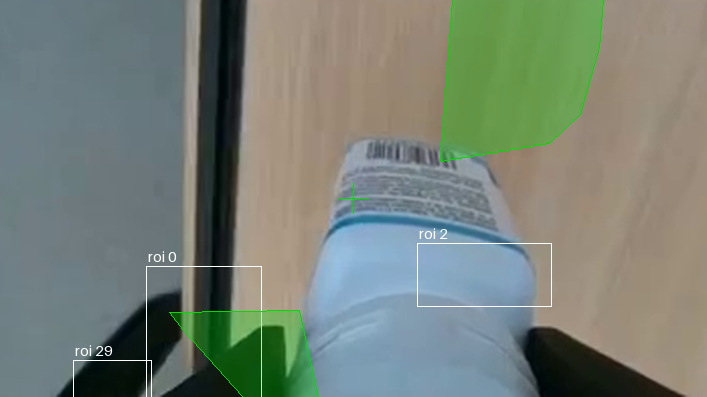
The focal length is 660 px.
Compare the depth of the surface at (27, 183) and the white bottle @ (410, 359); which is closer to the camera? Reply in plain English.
Of the surface at (27, 183) and the white bottle @ (410, 359), the lower depth value goes to the white bottle @ (410, 359).
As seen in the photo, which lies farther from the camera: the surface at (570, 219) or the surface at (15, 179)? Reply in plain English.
In this photo, of the surface at (570, 219) and the surface at (15, 179), the more distant one is the surface at (15, 179).
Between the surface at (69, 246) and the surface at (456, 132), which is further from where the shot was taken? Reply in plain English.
Of the surface at (456, 132) and the surface at (69, 246), the more remote from the camera is the surface at (69, 246).
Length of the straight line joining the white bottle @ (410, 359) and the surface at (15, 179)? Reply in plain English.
The white bottle @ (410, 359) and the surface at (15, 179) sit about 1268 mm from each other.
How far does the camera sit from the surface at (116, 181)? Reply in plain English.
The surface at (116, 181) sits 1167 mm from the camera.
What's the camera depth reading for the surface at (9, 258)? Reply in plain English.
Measured from the camera, the surface at (9, 258) is 1259 mm away.
